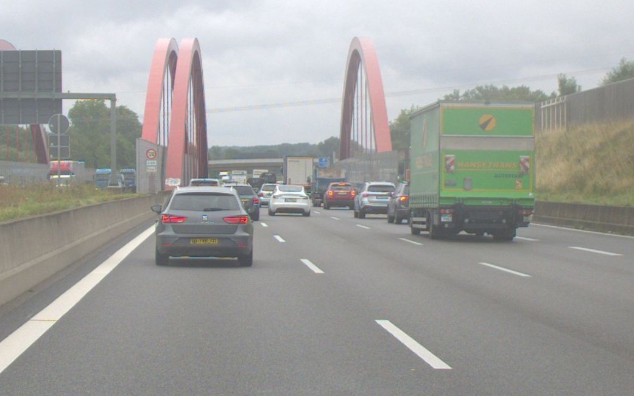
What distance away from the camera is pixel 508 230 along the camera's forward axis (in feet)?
188

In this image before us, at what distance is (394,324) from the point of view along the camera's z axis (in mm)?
22598

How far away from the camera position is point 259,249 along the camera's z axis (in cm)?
3448

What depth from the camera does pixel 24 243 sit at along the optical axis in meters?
26.6

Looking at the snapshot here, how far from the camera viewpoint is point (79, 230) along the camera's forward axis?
119ft

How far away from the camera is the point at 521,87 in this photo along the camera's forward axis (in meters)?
54.9

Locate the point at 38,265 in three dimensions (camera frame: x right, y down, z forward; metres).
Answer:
(-3.76, 0.90, 28.03)

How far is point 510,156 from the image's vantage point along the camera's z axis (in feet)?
180

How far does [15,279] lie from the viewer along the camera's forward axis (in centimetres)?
2490

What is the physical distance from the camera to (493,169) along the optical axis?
54.8 meters

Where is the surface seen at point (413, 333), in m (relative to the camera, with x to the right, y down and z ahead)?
(0.97, 1.36, 21.17)

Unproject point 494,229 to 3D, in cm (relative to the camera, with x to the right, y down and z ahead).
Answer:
(488, 87, 5764)
